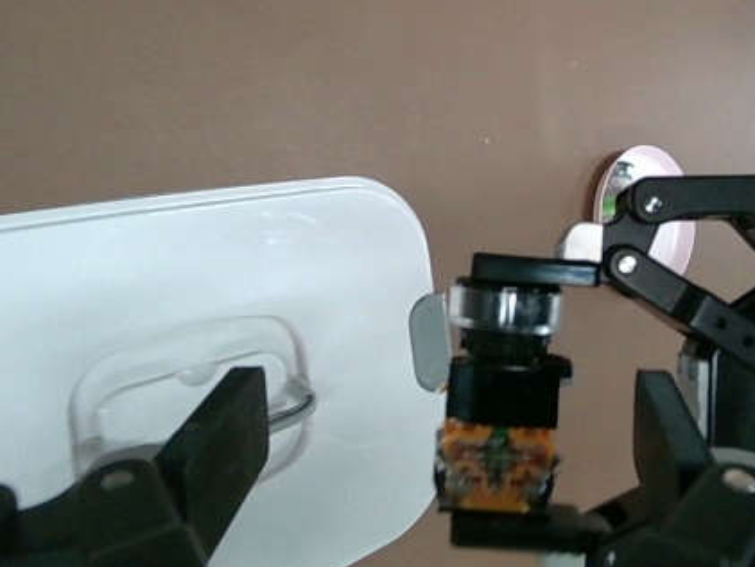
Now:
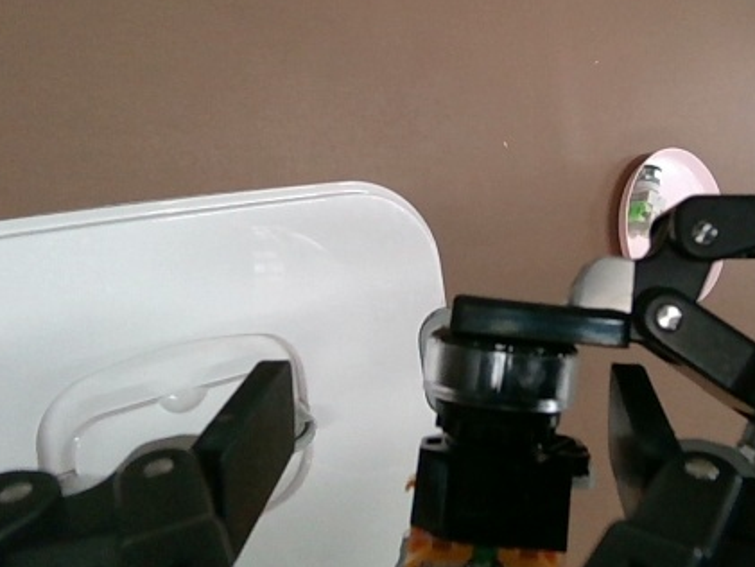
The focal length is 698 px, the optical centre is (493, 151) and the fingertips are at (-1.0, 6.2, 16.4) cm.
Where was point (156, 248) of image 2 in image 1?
[169, 238]
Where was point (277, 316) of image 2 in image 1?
[279, 300]
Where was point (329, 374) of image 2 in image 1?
[327, 352]
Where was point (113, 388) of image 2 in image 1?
[134, 363]
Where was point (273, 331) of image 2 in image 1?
[277, 313]
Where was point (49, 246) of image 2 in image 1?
[62, 237]
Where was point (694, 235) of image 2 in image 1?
[645, 206]
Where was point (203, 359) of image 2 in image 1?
[214, 338]
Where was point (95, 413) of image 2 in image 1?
[119, 386]
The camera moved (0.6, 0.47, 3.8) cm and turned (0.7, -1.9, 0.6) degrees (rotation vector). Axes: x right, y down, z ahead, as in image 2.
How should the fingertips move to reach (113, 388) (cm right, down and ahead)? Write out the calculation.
In image 1: (134, 363)
Lens distortion: small
Without the rotation = (134, 363) rotated by (-0.7, 1.9, -0.6) degrees = (164, 372)
Shift in x = 164 - 113 = 51 px
Pixels from centre = 164 - 493 = -329 px
Depth = (focal length * move right - pixels from centre * move ahead) / shift = (698 * 0.6 - (-329) * 3.8) / 51 = (418.8 - (-1250.2)) / 51 = 1669 / 51 = 32.7 cm
Right of the camera ~ -18.0 cm
Down from the camera ~ 11.2 cm
From the fingertips = (right, down, depth) - fingertips = (-18.0, 11.2, 32.7) - (-1.0, 6.2, 16.4) = (-17.0, 5.0, 16.3) cm
Between the fingers? no
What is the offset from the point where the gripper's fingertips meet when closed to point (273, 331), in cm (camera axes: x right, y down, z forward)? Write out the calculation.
In image 1: (277, 313)
Lens distortion: small
Without the rotation = (277, 313) rotated by (-0.7, 1.9, -0.6) degrees = (303, 323)
Shift in x = 303 - 273 = 30 px
Pixels from centre = 303 - 493 = -190 px
Depth = (focal length * move right - pixels from centre * move ahead) / shift = (698 * 0.6 - (-190) * 3.8) / 30 = (418.8 - (-722)) / 30 = 1140.8 / 30 = 38.0 cm
Right of the camera ~ -12.1 cm
Down from the camera ~ 9.9 cm
From the fingertips = (right, down, depth) - fingertips = (-12.1, 9.9, 38.0) - (-1.0, 6.2, 16.4) = (-11.1, 3.7, 21.6) cm
Between the fingers? no
